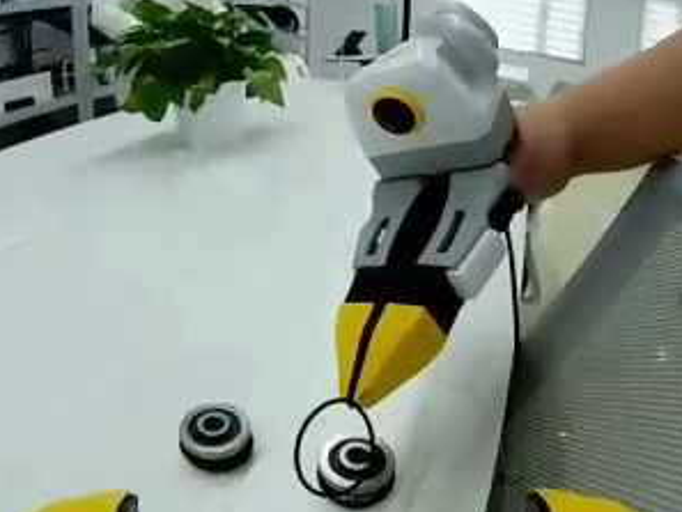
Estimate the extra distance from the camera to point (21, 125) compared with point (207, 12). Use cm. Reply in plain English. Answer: 153.6 cm.
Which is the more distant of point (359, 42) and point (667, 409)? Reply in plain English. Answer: Point (359, 42), it's more distant.
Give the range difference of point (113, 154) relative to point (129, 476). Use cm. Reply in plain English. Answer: The gap is 64.1 cm.
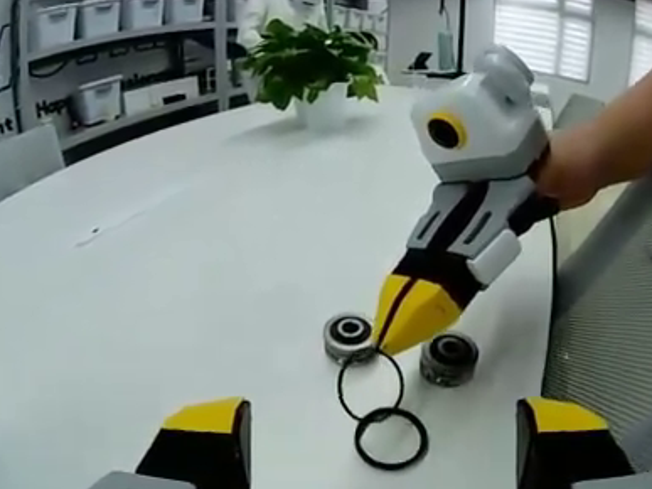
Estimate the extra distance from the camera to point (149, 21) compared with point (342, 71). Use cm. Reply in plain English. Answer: 91.6 cm.
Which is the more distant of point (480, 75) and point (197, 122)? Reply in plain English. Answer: Point (197, 122), it's more distant.
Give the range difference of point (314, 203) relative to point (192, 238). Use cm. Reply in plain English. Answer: The gap is 7.3 cm.
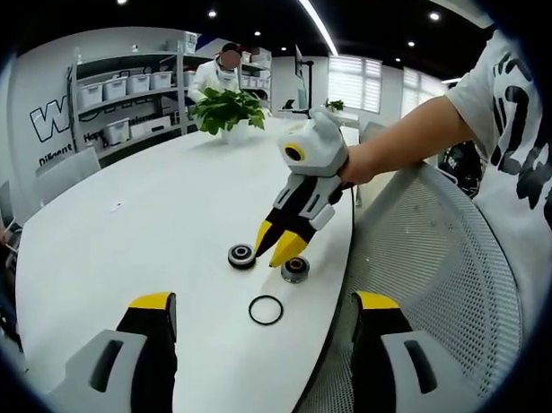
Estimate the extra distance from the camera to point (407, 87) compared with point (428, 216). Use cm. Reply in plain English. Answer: 329.6 cm.
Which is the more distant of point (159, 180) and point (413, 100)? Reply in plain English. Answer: Point (413, 100), it's more distant.
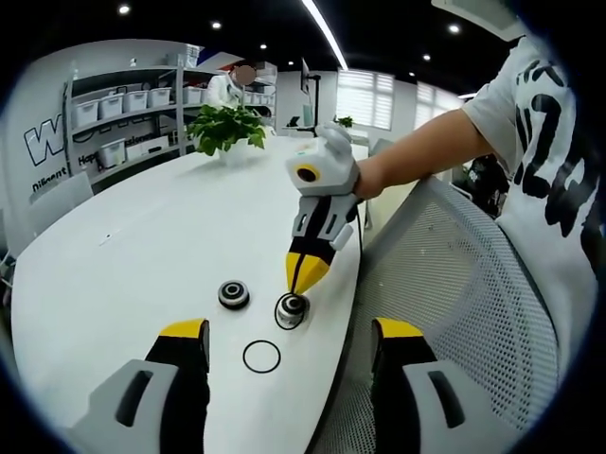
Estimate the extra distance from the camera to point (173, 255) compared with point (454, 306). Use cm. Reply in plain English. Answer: 18.8 cm.
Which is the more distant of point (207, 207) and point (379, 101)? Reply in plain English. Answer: Point (379, 101), it's more distant.
